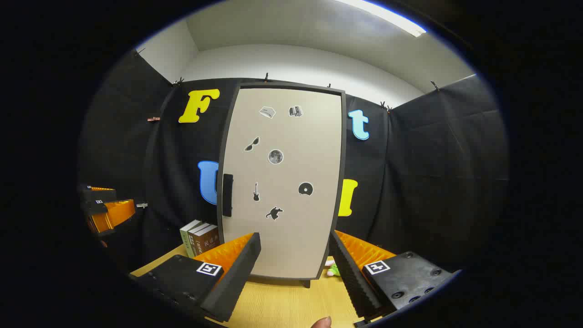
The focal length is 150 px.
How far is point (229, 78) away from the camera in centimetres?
84.7

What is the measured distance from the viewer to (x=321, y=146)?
0.439 m

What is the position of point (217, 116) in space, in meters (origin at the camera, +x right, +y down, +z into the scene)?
(-0.497, -0.386, 0.828)

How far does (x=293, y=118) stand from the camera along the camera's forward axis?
0.444 metres

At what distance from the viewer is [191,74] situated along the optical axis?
0.758 metres

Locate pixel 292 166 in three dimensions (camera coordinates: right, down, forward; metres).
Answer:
(0.001, -0.004, 0.436)

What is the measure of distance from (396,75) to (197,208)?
3.206 meters

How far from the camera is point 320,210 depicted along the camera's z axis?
0.430 metres

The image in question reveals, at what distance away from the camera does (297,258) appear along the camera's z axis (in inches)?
16.58

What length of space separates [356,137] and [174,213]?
1.527 metres

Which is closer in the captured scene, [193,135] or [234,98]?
[234,98]

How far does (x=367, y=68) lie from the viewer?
1.450 metres

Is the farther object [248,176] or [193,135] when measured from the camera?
[193,135]

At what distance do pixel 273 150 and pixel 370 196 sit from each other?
3.309 feet

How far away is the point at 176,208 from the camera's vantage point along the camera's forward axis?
2.421 ft

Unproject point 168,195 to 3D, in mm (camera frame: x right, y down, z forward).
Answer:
(-843, 213, 718)

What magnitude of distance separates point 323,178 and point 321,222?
0.521ft

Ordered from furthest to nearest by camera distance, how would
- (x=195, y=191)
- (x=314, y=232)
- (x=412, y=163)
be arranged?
(x=195, y=191), (x=412, y=163), (x=314, y=232)

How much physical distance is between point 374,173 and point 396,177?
0.235m

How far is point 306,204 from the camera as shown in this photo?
0.431 meters

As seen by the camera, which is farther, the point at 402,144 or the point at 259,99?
the point at 402,144

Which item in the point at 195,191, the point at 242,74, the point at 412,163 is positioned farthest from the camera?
the point at 242,74

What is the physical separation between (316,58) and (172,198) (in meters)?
2.079
